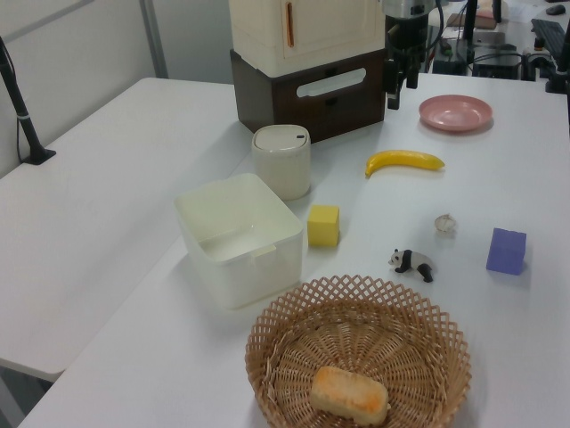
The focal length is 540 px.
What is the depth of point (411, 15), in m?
0.916
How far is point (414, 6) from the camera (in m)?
0.907
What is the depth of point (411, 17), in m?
0.931
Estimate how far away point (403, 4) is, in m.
0.906
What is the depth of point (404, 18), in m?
0.932
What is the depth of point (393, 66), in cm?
95.4
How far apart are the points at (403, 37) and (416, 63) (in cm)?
10.0
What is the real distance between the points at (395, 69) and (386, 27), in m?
0.080
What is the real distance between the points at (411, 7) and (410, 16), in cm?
2.4
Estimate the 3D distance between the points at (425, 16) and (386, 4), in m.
0.076
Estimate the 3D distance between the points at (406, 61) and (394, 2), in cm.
11.3
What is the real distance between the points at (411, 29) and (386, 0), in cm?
6.6
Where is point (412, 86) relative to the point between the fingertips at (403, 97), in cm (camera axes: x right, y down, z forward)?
2.5, -2.8, 2.4
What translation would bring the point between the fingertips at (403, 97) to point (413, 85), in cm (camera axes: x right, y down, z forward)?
2.6, -2.9, 2.2
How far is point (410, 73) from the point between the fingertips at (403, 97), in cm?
5.4
